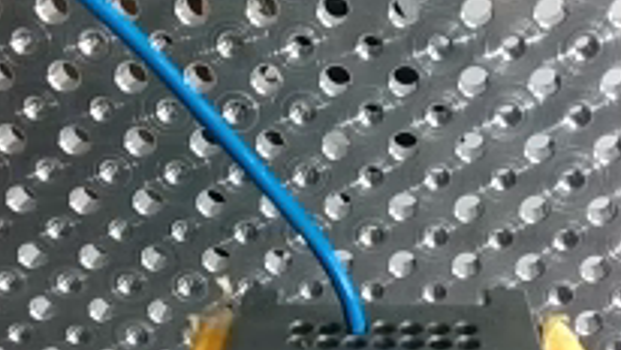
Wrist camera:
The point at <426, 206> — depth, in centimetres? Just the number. 27.8
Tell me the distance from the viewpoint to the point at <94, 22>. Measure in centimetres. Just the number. 26.8
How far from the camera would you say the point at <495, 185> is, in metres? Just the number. 0.272
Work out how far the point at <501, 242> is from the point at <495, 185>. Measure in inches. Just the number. 0.8
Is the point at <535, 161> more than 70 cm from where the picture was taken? No.
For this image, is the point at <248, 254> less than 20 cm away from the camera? No.
